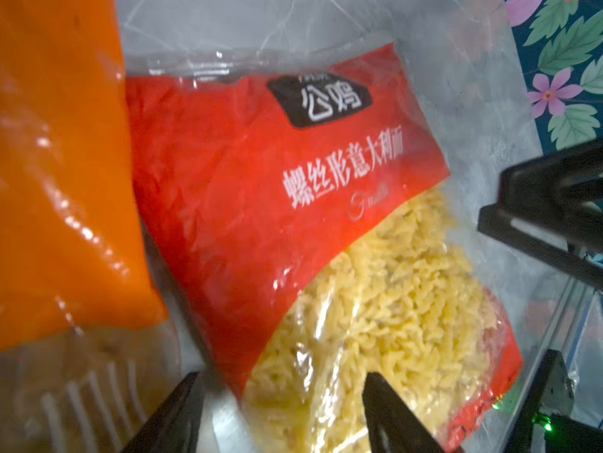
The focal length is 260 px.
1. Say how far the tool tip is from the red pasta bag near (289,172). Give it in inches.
2.9
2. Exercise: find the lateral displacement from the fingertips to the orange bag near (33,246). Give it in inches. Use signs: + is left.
2.4
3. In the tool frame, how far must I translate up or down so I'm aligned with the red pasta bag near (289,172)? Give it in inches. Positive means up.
2.5
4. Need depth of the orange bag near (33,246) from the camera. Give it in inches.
2.5
